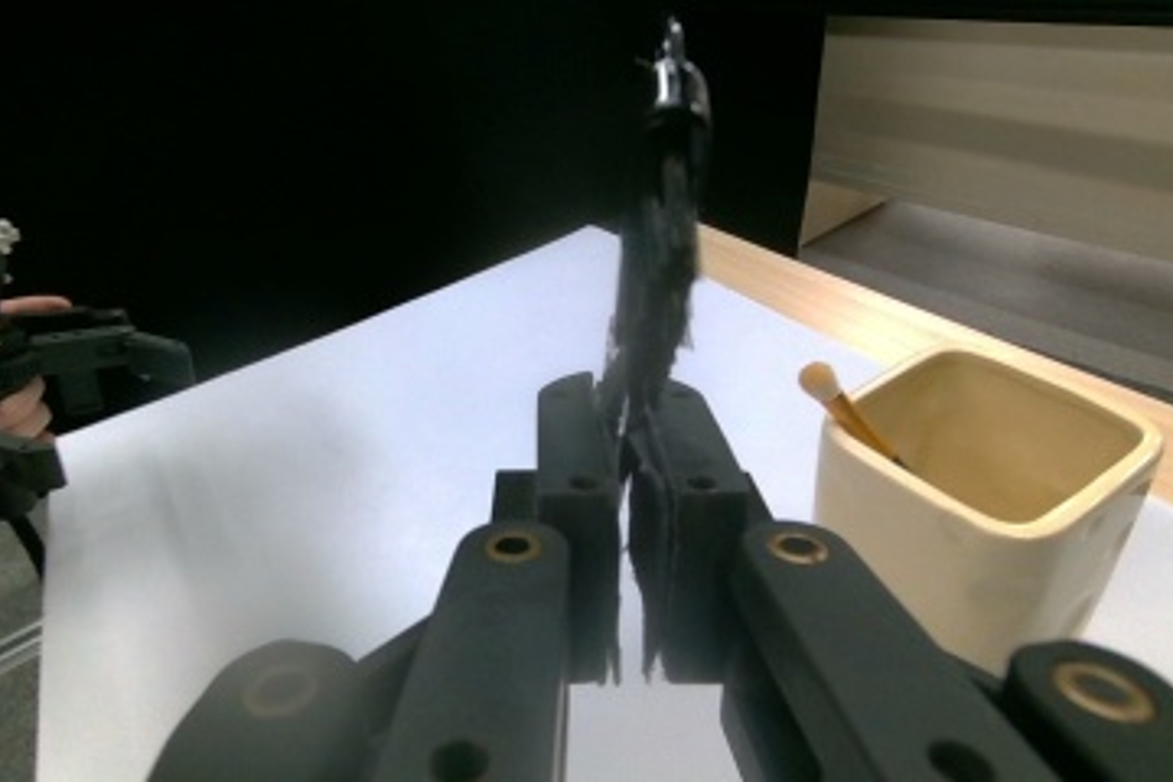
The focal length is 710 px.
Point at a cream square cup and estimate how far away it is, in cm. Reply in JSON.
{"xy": [988, 529], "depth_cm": 20.3}
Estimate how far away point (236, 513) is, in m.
0.43
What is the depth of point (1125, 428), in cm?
23.1
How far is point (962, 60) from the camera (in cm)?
130.3
